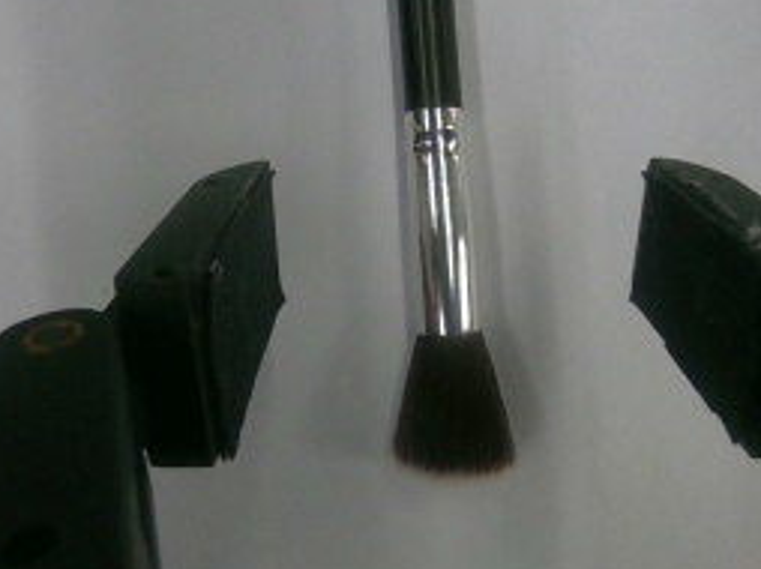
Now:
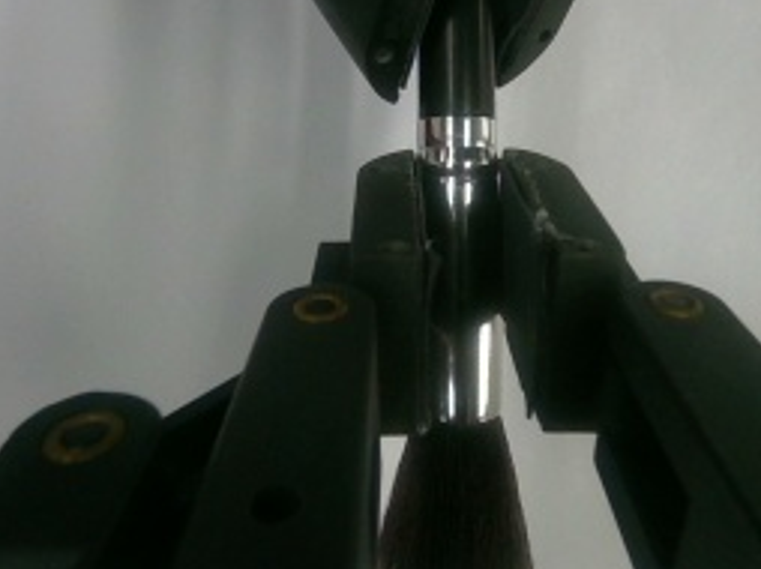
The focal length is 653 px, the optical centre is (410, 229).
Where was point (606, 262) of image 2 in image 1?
on the gripper
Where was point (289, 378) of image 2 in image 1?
on the gripper
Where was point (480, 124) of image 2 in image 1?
moved
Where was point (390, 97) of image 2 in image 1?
moved
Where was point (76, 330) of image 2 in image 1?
out of view
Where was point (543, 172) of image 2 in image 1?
on the gripper
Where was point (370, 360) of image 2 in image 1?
on the gripper
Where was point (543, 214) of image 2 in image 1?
on the gripper
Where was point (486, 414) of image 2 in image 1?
on the gripper
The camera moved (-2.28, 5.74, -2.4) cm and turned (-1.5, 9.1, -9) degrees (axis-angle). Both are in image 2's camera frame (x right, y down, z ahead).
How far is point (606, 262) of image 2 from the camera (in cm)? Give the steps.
In image 1: it moves with the camera, so can't triangulate
Depth by eye ≈ 7.3 cm
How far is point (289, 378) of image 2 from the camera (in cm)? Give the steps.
In image 1: it moves with the camera, so can't triangulate
Depth by eye ≈ 6.0 cm
